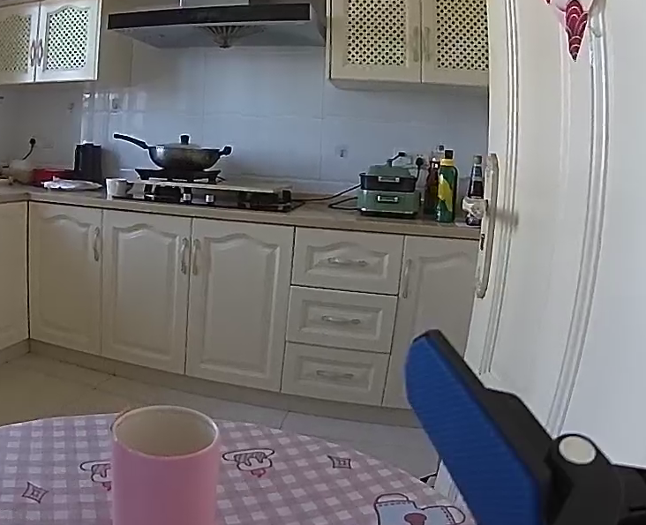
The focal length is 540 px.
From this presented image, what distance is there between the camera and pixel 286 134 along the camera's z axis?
8.009ft

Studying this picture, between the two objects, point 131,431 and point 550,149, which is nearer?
point 131,431

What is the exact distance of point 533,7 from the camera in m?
0.710

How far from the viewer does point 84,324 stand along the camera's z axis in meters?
2.207

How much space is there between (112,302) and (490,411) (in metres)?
2.261

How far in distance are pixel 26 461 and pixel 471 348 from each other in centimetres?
78.3

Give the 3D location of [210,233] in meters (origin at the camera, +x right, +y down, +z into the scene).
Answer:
(-0.425, -0.110, 2.037)

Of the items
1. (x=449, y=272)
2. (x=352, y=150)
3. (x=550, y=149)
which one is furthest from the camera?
(x=352, y=150)

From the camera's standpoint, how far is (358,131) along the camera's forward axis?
239.4cm

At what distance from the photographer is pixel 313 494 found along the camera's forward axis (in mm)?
489

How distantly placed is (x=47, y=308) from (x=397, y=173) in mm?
1613

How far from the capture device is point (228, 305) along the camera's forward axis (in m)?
2.079

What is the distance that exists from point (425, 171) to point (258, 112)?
0.817 meters

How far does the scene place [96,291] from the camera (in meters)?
2.158

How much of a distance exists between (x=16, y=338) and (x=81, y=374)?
14.15 inches

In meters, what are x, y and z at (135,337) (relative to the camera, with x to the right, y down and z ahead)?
(-0.768, 0.327, 2.178)

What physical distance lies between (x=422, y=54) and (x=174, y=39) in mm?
1108

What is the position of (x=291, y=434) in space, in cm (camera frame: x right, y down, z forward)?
(-2.8, 19.5, 59.9)

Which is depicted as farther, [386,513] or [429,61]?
[429,61]

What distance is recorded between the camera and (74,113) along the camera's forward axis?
2591mm

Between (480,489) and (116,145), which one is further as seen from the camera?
(116,145)

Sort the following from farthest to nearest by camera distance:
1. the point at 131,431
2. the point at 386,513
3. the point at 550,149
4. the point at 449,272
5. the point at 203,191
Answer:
1. the point at 203,191
2. the point at 449,272
3. the point at 550,149
4. the point at 386,513
5. the point at 131,431

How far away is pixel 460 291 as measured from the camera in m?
1.921
